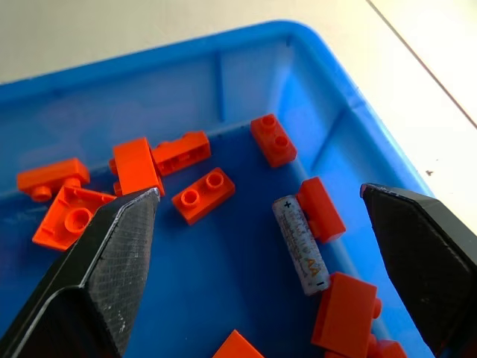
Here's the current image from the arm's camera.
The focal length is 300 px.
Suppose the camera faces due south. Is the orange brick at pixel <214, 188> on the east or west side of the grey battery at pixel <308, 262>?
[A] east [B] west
A

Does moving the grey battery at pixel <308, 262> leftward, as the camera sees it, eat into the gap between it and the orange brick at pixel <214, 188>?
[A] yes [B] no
A

